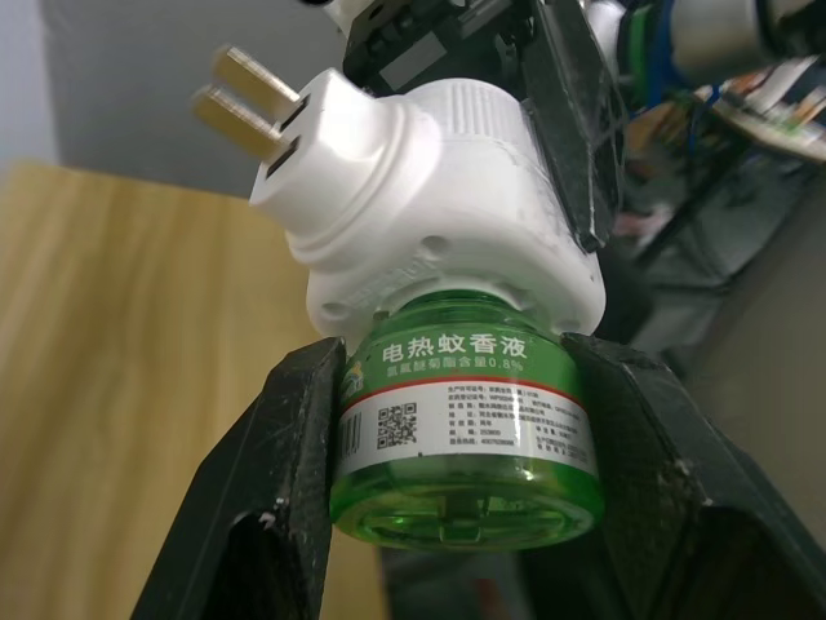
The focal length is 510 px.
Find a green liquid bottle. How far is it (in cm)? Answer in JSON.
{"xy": [465, 433], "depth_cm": 6.5}
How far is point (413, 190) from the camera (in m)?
0.084
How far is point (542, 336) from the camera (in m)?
0.079
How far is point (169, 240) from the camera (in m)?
0.491
